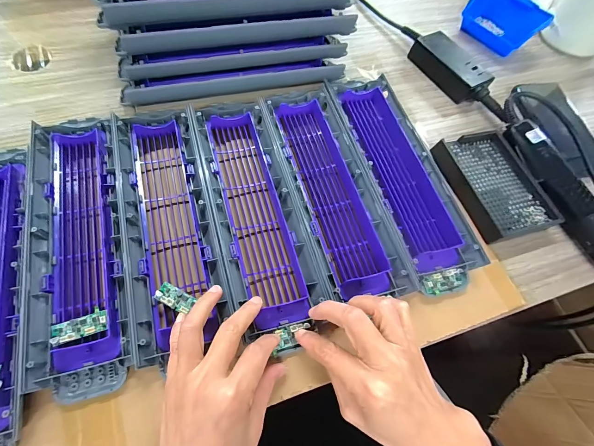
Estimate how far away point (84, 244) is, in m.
0.272
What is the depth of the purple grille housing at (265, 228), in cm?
31.0
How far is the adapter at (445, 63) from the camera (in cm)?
42.7
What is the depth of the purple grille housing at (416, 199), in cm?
34.2
